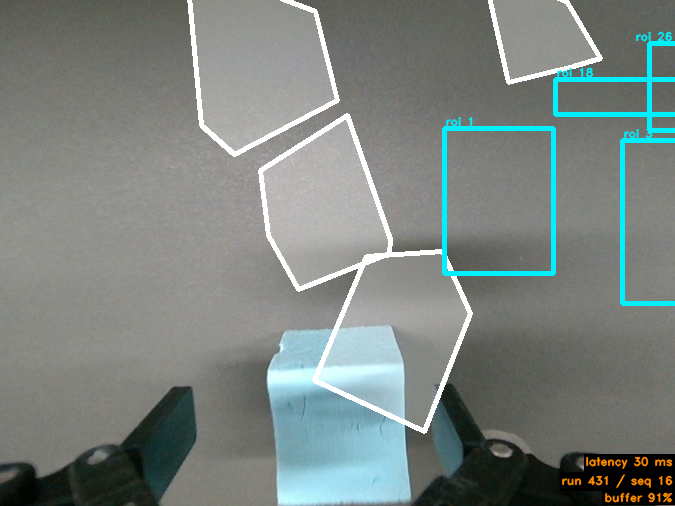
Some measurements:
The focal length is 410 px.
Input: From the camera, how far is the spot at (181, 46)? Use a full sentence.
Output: From the viewpoint of this photo, the spot at (181, 46) is 203 mm away.
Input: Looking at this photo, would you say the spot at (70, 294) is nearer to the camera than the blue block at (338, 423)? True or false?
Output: false
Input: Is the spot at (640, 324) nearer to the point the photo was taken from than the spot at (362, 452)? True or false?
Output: false
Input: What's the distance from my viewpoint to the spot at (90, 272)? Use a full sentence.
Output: From the viewpoint of this photo, the spot at (90, 272) is 216 mm away.
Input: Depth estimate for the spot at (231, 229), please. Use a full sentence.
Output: The spot at (231, 229) appears at a camera distance of 212 mm.
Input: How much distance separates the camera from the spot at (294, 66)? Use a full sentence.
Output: The z-distance from the camera to the spot at (294, 66) is 203 mm.
